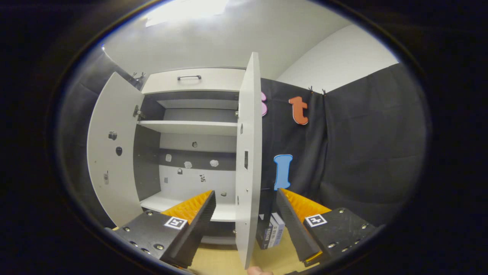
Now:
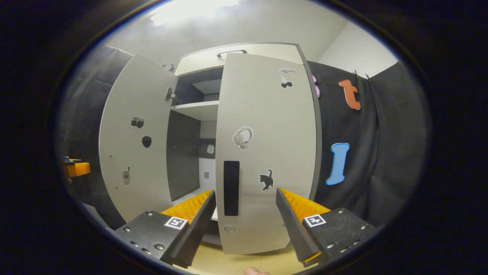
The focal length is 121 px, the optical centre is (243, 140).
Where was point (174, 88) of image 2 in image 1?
[140, 105]
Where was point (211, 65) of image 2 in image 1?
[172, 88]
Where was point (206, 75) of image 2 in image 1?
[169, 95]
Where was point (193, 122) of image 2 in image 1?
[154, 133]
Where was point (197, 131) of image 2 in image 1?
[158, 141]
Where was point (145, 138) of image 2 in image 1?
[118, 148]
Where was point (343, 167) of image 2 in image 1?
[288, 175]
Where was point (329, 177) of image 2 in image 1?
[275, 183]
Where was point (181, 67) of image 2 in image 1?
[147, 87]
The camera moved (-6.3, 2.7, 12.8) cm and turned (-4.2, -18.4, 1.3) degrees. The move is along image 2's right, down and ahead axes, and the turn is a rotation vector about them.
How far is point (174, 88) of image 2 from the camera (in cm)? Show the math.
Same point in image 1: (140, 105)
Lens distortion: too large to triangulate
Estimated depth ≈ 39.1 cm
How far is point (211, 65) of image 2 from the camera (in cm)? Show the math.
Same point in image 1: (172, 88)
Lens distortion: too large to triangulate
Estimated depth ≈ 36.9 cm
